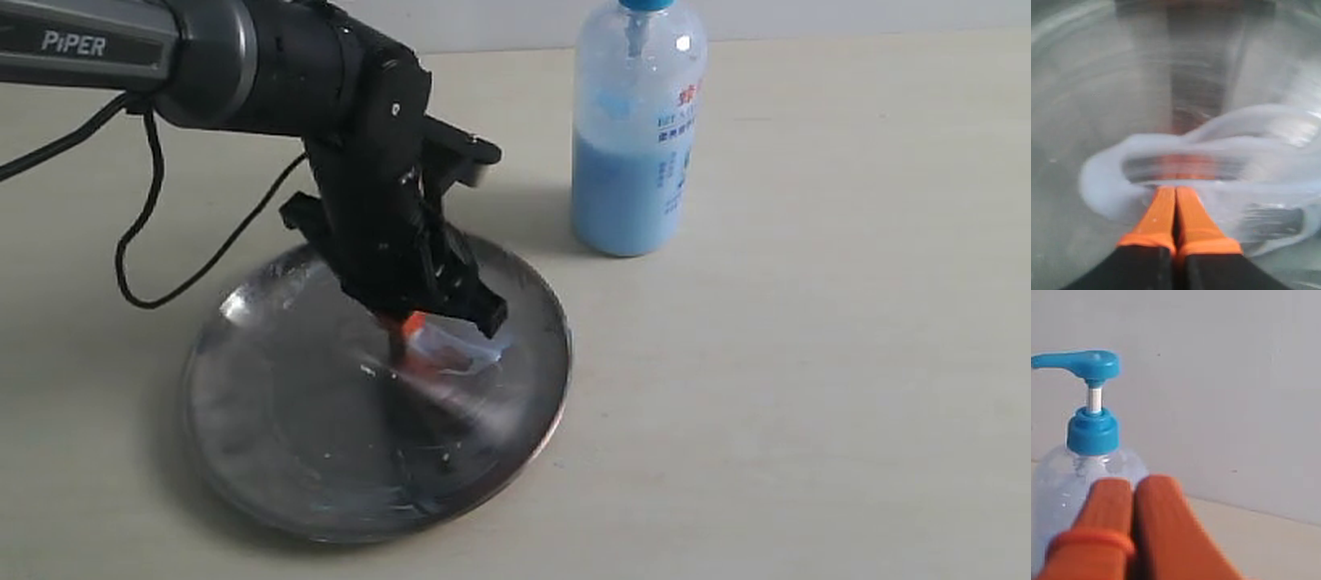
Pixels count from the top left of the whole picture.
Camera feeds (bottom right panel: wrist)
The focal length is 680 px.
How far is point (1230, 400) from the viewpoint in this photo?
0.72 meters

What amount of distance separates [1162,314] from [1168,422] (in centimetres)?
12.7

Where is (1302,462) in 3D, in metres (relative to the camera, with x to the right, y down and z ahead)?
(0.131, 0.027, 0.732)

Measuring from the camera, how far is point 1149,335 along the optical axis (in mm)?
713

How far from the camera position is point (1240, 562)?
696mm

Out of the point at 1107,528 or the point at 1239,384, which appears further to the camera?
the point at 1239,384

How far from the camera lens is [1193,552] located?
93mm

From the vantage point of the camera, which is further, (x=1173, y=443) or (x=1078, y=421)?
(x=1173, y=443)

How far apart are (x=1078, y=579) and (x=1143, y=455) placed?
702 mm

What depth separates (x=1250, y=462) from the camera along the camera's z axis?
0.75 metres

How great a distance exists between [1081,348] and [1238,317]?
0.18 meters

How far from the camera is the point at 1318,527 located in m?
0.76

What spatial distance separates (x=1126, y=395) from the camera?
75.6 centimetres

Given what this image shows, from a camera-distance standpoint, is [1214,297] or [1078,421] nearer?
[1078,421]

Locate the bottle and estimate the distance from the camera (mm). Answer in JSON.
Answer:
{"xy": [1060, 498], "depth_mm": 463}

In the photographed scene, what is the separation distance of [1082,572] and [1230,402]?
0.64 m

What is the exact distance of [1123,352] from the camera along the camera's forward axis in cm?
73.2

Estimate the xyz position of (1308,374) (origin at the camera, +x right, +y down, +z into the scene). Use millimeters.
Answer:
(131, -61, 684)
